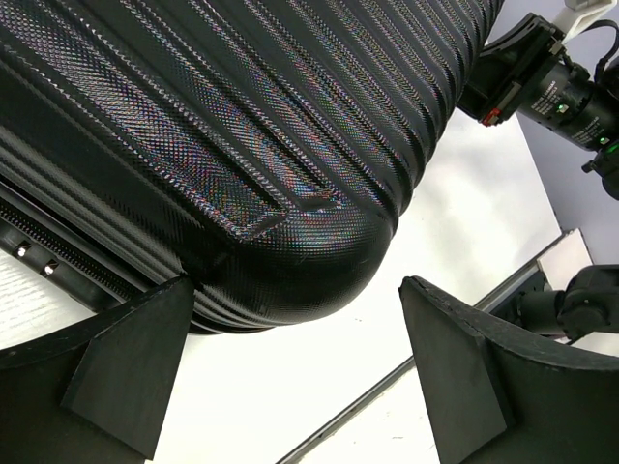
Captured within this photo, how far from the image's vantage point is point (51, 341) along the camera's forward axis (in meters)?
0.08

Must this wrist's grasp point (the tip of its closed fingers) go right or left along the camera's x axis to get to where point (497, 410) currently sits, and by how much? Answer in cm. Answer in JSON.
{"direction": "right", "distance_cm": 4.2}

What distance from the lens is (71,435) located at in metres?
0.07

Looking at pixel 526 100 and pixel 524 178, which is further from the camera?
pixel 524 178

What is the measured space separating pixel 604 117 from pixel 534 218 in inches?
14.16

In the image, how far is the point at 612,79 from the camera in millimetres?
344

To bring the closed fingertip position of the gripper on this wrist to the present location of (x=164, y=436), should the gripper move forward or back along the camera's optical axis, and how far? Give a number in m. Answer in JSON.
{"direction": "forward", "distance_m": 0.138}

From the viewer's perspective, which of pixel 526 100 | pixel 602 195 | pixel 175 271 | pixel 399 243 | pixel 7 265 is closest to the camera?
pixel 175 271

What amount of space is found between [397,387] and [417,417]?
0.04 m

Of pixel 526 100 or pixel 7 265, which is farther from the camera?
pixel 526 100

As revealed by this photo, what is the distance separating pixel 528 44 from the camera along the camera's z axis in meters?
0.33

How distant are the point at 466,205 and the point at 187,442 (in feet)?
1.59

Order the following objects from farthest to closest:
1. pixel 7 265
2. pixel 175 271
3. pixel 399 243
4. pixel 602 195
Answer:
pixel 602 195 > pixel 399 243 > pixel 7 265 > pixel 175 271

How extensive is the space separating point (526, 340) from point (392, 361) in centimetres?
37.2

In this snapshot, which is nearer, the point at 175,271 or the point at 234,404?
the point at 175,271

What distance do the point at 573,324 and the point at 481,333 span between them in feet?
1.67

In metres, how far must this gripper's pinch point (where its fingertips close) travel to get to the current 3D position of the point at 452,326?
0.07

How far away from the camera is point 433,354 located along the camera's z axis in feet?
0.36

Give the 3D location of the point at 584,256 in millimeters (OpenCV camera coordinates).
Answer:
(545, 44, 732)

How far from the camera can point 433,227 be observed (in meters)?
0.52

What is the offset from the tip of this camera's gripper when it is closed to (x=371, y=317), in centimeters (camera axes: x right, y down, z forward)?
(7.6, 7.7, 27.4)

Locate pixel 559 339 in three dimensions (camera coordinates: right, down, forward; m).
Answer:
(0.352, 0.149, 0.520)

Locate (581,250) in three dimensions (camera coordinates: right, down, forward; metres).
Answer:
(0.538, 0.033, 0.731)

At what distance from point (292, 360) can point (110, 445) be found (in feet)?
0.93

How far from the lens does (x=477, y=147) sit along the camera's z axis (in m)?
0.62

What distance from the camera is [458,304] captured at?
0.337 feet

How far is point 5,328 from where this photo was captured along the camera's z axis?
0.25 metres
